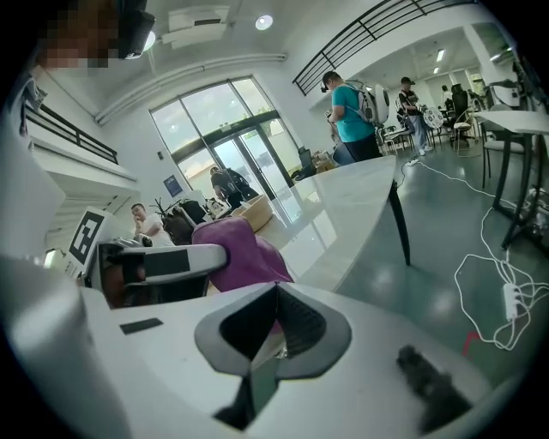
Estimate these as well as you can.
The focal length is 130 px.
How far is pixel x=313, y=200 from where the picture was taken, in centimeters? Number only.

44.7

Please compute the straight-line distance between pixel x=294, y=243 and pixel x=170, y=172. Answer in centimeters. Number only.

337.3

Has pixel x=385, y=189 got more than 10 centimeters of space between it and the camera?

Yes

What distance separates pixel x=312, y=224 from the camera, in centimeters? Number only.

30.8

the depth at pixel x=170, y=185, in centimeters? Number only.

235.8

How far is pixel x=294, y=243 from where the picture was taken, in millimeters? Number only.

276

